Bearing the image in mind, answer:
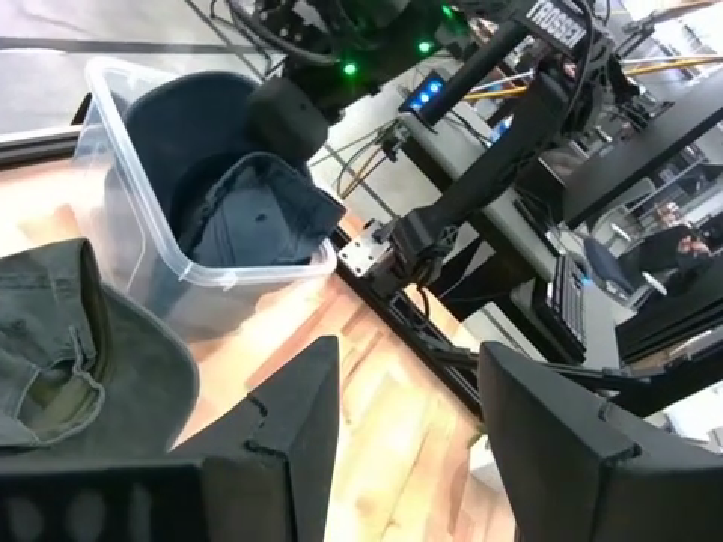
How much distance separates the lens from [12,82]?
1827mm

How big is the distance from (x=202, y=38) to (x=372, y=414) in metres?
3.007

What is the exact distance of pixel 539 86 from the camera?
1.816 ft

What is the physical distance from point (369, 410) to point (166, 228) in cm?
34.8

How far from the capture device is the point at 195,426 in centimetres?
45.7

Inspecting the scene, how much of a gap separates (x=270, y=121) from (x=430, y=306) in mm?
557

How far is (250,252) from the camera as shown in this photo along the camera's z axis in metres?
0.457

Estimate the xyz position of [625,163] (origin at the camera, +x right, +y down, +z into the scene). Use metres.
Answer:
(0.585, -0.238, 1.063)

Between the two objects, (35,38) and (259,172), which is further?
(35,38)

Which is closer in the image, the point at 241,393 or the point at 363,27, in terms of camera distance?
the point at 363,27

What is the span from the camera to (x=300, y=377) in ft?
0.272

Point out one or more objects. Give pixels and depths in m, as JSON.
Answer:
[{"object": "blue cap", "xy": [240, 197], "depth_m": 0.452}, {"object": "green cap", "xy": [23, 362], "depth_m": 0.383}]

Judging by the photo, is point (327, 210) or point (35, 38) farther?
point (35, 38)

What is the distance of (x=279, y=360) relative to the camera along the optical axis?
57.5cm

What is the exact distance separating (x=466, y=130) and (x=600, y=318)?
1.875 ft

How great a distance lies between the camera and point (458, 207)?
0.649 meters

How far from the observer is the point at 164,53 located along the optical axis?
261.3 centimetres

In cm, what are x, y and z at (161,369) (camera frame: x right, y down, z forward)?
(-17.7, 8.8, 43.4)
